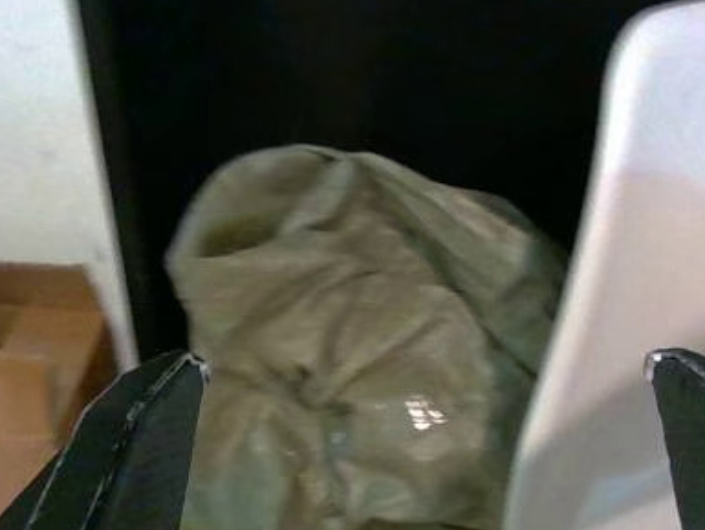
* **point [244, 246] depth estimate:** 58.1 centimeters.
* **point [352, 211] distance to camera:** 60.4 centimeters.
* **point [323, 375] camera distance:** 59.1 centimeters.
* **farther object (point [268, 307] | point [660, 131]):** Point [268, 307].
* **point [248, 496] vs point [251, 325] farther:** Point [248, 496].
